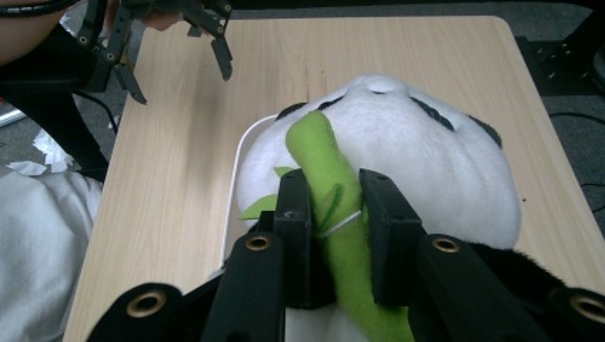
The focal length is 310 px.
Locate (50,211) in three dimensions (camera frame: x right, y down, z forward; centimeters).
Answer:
(-34.9, 5.6, 42.6)

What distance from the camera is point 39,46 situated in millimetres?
427

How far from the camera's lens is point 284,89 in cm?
45.4

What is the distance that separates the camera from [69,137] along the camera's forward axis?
1.752ft

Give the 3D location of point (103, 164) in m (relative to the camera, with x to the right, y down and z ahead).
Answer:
(-0.406, -0.013, 0.630)

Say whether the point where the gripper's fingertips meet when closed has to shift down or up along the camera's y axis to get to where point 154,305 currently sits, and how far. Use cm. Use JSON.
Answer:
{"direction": "down", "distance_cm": 1.8}

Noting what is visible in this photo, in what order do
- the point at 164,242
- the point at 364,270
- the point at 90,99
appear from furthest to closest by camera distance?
the point at 90,99 > the point at 164,242 > the point at 364,270

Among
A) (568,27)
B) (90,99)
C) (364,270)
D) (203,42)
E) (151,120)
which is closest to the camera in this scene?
(364,270)

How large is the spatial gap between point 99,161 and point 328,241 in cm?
67.0

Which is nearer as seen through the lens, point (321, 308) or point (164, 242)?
point (321, 308)

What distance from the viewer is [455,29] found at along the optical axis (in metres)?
0.505

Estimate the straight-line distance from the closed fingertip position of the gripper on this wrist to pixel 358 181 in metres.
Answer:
0.016

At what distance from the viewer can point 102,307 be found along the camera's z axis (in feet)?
1.083

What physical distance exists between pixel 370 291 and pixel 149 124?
0.426 m

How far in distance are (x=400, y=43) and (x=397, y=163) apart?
44.6 cm

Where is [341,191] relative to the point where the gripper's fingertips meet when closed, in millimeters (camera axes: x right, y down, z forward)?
(2, -1, -24)

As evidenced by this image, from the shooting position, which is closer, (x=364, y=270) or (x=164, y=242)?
(x=364, y=270)

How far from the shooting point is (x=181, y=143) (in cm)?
41.6

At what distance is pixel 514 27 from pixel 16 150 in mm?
2153

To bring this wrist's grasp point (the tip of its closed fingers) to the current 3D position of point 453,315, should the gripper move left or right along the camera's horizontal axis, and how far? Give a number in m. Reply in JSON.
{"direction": "right", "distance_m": 0.017}

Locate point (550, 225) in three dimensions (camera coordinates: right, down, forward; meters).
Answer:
(0.296, 0.066, 0.368)

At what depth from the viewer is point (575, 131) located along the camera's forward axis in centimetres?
121.1

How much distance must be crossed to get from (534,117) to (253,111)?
0.396 m

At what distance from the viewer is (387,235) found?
0.237 feet

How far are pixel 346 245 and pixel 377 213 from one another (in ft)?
0.043

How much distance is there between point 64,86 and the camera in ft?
1.350
